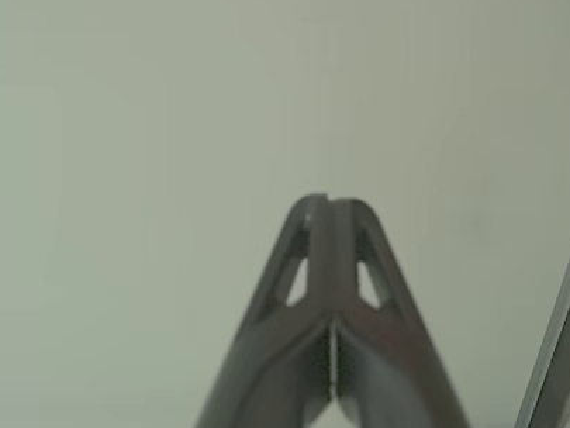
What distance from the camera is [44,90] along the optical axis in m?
0.651

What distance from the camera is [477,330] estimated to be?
2.827 feet

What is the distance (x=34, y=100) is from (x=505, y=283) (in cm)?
56.5

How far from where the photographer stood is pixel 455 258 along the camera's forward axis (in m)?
0.799

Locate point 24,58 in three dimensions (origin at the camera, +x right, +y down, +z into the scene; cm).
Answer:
(-24.0, -14.4, 63.3)

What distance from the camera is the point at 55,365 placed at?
837 mm

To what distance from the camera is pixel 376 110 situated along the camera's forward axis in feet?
2.259

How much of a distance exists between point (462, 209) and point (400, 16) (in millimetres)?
237

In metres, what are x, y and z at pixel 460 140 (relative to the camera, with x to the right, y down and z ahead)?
(0.186, -0.078, 0.715)

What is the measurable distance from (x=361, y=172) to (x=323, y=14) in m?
0.178

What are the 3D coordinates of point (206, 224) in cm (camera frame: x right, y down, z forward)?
(-8.4, 1.0, 74.8)

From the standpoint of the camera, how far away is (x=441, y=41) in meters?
0.653

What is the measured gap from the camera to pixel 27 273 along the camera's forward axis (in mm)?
758

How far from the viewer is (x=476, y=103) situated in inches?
27.22

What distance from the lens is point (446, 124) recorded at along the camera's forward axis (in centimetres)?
70.2
